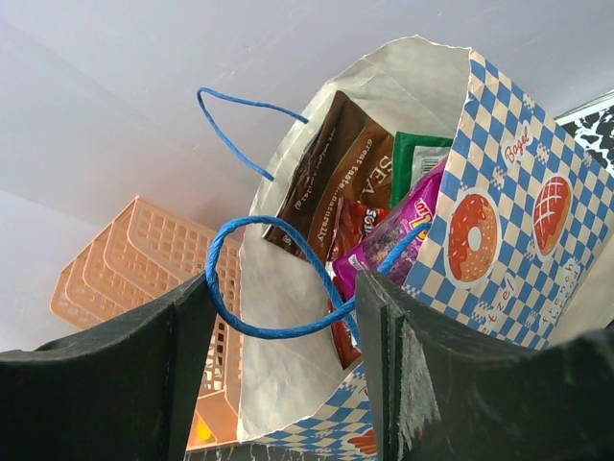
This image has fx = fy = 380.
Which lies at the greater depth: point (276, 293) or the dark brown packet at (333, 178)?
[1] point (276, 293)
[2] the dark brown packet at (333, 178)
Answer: [2] the dark brown packet at (333, 178)
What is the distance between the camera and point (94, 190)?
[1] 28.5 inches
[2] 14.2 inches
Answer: [1] 28.5 inches
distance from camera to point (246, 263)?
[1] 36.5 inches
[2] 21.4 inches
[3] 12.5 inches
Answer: [3] 12.5 inches
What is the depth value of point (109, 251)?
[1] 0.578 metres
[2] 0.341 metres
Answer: [1] 0.578 metres
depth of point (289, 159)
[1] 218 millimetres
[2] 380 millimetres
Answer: [2] 380 millimetres
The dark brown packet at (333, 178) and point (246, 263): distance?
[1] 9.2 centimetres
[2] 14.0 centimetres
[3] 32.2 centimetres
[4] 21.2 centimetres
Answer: [2] 14.0 centimetres
